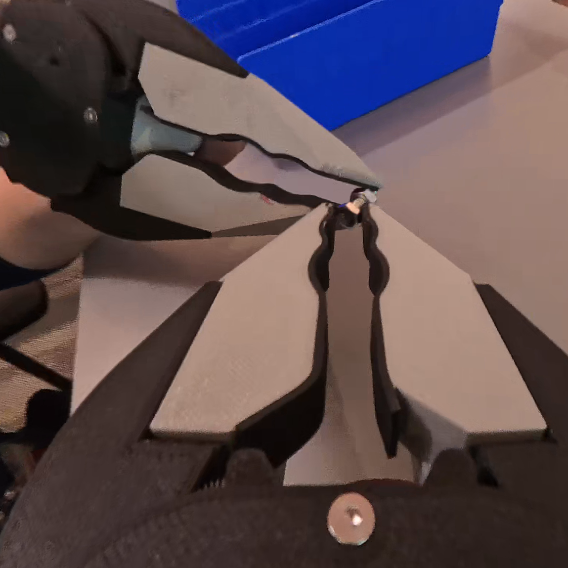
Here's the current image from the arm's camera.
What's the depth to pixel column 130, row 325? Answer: Looks like 12.3 in.
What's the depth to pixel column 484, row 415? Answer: Looks like 2.5 in.
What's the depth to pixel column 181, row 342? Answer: Looks like 3.3 in.
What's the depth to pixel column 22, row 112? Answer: Looks like 6.7 in.
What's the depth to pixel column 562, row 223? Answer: Looks like 9.6 in.
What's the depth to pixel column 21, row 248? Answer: Looks like 13.5 in.
